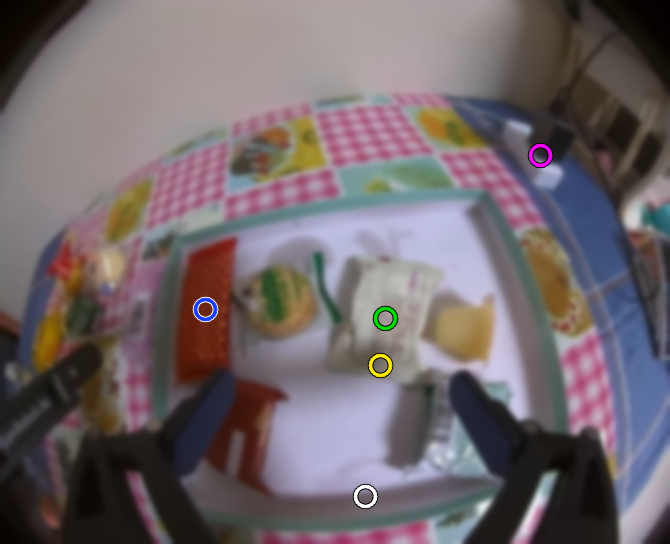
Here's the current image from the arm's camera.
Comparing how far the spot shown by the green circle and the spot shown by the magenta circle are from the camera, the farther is the spot shown by the magenta circle.
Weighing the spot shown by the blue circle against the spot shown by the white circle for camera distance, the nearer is the spot shown by the white circle.
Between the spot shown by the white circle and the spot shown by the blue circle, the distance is 18.0 cm.
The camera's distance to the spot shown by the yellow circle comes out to 16.2 cm.
